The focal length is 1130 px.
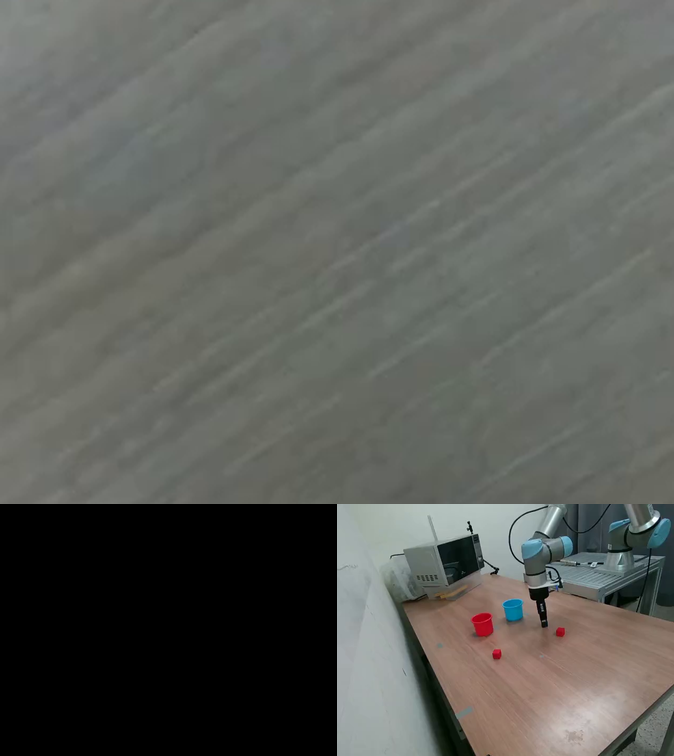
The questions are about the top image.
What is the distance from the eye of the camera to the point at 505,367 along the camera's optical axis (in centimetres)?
16.6

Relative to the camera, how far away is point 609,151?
16.6 cm

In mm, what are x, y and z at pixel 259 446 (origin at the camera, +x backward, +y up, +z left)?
(-164, -29, 11)

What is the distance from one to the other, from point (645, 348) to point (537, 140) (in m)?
0.03

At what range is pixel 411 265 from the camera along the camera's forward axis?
164 mm

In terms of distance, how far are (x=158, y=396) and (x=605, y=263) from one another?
0.220 ft

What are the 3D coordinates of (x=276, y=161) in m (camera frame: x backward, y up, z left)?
(-0.163, 0.013, 0.009)

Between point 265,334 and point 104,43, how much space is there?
47 millimetres

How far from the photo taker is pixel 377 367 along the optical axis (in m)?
0.17

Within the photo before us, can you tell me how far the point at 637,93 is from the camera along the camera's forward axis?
16.5 centimetres

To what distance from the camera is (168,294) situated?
0.533 feet

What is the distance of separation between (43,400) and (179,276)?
2.7cm

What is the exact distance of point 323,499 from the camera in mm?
165

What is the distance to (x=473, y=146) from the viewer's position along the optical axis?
16.4cm

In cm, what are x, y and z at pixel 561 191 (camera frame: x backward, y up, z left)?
(-16.5, 0.8, -3.2)

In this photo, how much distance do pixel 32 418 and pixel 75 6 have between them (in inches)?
2.34

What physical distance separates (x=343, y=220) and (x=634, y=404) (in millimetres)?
50

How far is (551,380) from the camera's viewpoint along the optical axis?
6.54 inches
